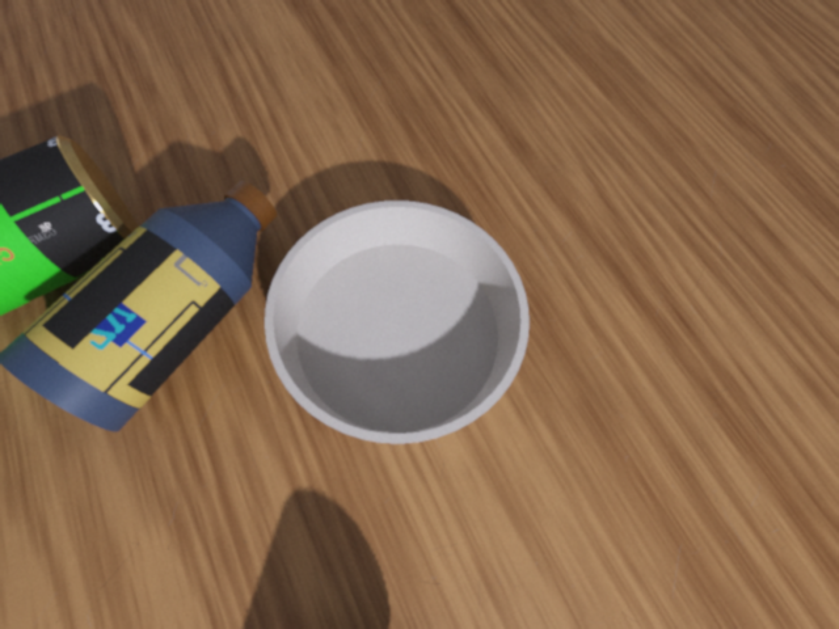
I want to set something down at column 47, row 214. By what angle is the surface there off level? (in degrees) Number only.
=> 43
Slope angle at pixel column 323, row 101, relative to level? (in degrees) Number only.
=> 0
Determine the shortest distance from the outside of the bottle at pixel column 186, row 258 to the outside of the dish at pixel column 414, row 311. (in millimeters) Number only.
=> 17
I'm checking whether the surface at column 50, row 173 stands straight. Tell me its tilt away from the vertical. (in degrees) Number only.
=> 75
